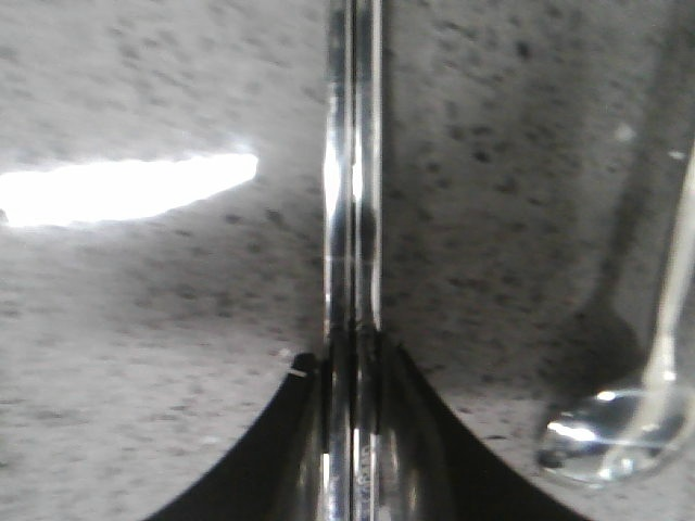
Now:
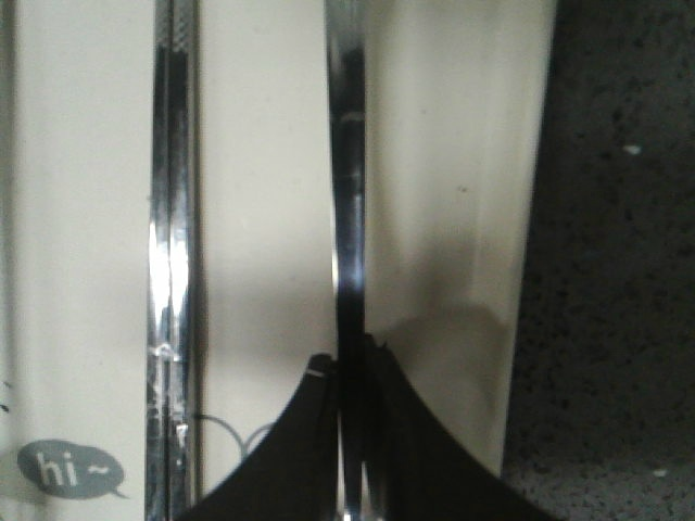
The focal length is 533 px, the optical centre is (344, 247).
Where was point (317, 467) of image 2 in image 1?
on the gripper
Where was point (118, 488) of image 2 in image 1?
out of view
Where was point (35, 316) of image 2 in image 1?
out of view
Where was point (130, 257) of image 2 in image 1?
out of view
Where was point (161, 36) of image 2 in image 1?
out of view
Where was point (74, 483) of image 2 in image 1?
out of view
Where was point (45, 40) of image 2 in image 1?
out of view
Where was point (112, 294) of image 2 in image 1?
out of view
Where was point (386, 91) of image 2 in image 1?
out of view
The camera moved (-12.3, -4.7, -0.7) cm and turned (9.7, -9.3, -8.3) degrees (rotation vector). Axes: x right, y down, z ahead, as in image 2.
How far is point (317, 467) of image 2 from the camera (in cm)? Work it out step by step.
Same point in image 1: it moves with the camera, so can't triangulate
Estimated depth ≈ 7.3 cm
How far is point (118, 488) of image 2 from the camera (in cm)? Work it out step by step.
Same point in image 1: out of view, so can't triangulate
Estimated depth ≈ 14.8 cm
